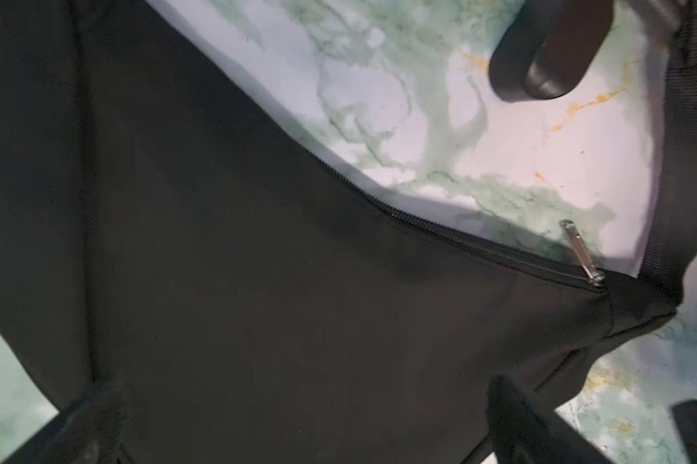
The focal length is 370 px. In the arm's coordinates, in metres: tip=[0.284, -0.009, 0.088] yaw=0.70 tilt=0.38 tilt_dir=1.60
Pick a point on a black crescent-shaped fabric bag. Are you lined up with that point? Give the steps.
Black crescent-shaped fabric bag: at (266, 273)
Spot straight below the gripper: (259, 273)
Offset right in the image ~ 0.003 m
Offset up in the image ~ 0.000 m
Image right, in the arm's axes = (cos(yaw), sin(yaw)) = (cos(0.70), sin(0.70)) = (0.765, 0.644)
Image up, in the arm's axes = (-sin(yaw), cos(yaw)) = (-0.644, 0.765)
Move = offset right * image right + offset up * image up = 0.003 * (0.765, 0.644) + 0.000 * (-0.644, 0.765) = (0.002, 0.002) m
Target = tip + move = (0.284, -0.009) + (0.002, 0.002) = (0.286, -0.007) m
Distance to move = sqrt(0.002**2 + 0.002**2) = 0.003 m
Lined up (within 0.02 m)? 0.003 < 0.02, so yes
